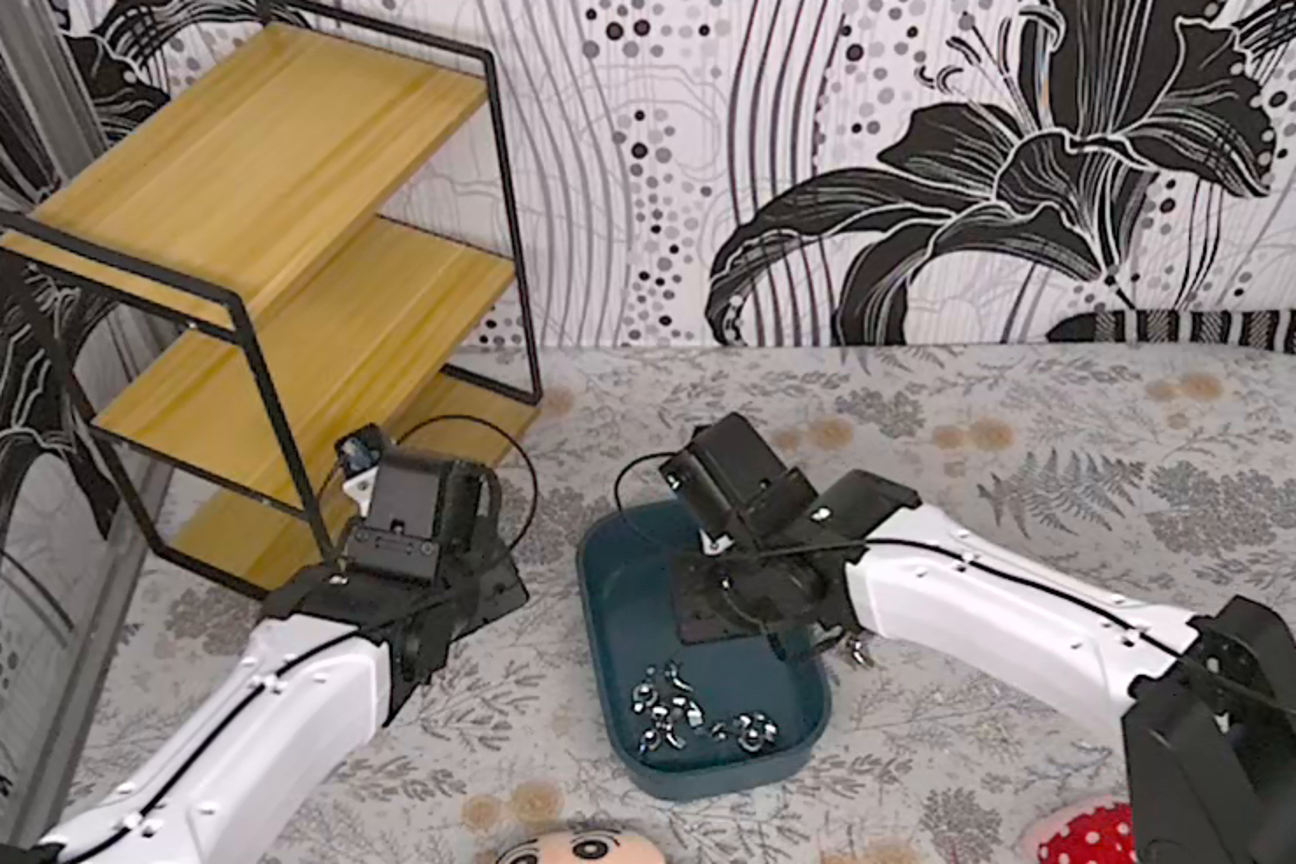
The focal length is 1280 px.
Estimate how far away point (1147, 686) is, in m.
0.56
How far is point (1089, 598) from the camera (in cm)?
60.5
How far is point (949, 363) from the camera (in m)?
1.23
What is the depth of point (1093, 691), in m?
0.57
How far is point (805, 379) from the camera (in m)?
1.22
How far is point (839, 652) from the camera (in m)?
1.03
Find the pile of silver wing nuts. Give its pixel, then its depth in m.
(667, 715), 0.979 m
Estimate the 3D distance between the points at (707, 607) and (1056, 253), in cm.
54.6
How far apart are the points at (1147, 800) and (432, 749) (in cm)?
58.7
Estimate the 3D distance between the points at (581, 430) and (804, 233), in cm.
27.2
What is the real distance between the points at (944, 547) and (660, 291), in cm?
63.3
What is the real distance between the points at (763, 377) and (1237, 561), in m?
0.45
